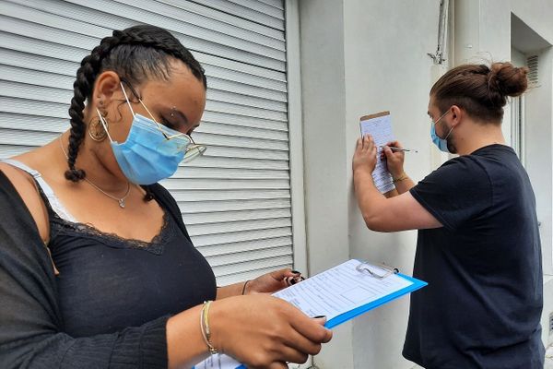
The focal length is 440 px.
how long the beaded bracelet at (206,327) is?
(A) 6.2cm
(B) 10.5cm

(A)

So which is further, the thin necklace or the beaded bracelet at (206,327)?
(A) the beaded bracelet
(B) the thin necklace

(B)

